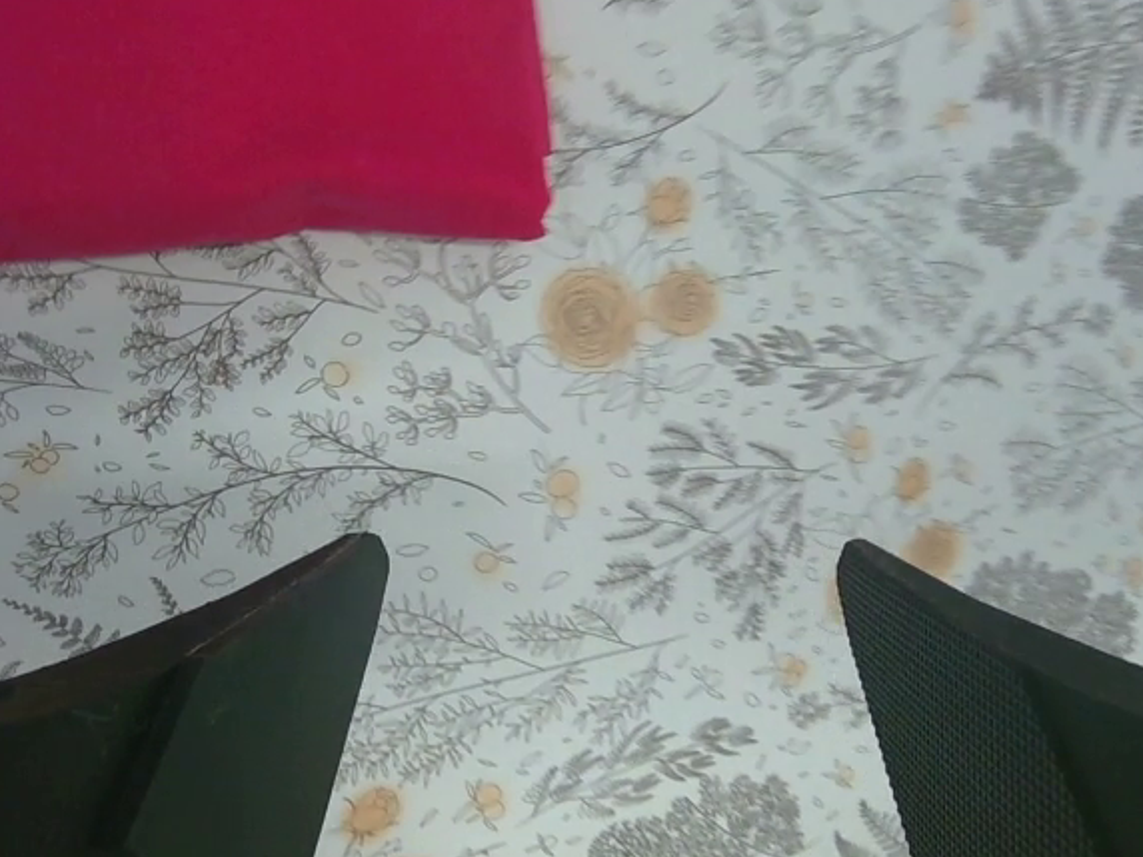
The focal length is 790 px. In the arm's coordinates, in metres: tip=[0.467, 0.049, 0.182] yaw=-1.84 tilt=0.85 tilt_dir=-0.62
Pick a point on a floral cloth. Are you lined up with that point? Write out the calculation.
Floral cloth: at (788, 370)
Going straight down, the gripper lands at: (461, 466)
Error right in the image: about 0.139 m
Error up in the image: about 0.036 m
Image right, in the arm's axes = (cos(yaw), sin(yaw)) = (cos(-1.84), sin(-1.84)) = (-0.266, -0.964)
Image up, in the arm's axes = (-sin(yaw), cos(yaw)) = (0.964, -0.266)
Move = error right * image right + error up * image up = 0.139 * (-0.266, -0.964) + 0.036 * (0.964, -0.266) = (-0.002, -0.144) m
Target = tip + move = (0.467, 0.049) + (-0.002, -0.144) = (0.465, -0.095) m
Length of the move = sqrt((-0.002)^2 + (-0.144)^2) = 0.144 m
Lined up (within 0.02 m)? 0.144 >= 0.02, so no
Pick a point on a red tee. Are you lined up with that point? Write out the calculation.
Red tee: at (248, 90)
Going straight down, the gripper lands at: (461, 466)
Error right in the image: about -0.069 m
Error up in the image: about 0.125 m
Image right, in the arm's axes = (cos(yaw), sin(yaw)) = (cos(-1.84), sin(-1.84)) = (-0.266, -0.964)
Image up, in the arm's axes = (-sin(yaw), cos(yaw)) = (0.964, -0.266)
Move = error right * image right + error up * image up = -0.069 * (-0.266, -0.964) + 0.125 * (0.964, -0.266) = (0.139, 0.033) m
Target = tip + move = (0.467, 0.049) + (0.139, 0.033) = (0.606, 0.082) m
Length of the move = sqrt(0.139^2 + 0.033^2) = 0.143 m
Lined up (within 0.02 m)? 0.143 >= 0.02, so no
